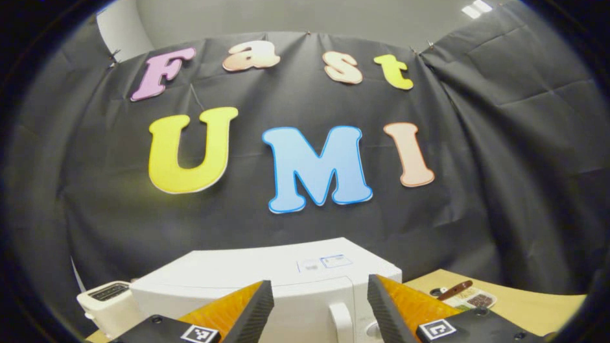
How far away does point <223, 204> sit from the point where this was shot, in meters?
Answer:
0.606 m
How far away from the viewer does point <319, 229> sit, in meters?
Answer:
0.639 m
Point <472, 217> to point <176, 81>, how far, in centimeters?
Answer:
151.9 cm
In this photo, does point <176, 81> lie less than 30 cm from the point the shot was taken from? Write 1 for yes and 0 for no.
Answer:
0
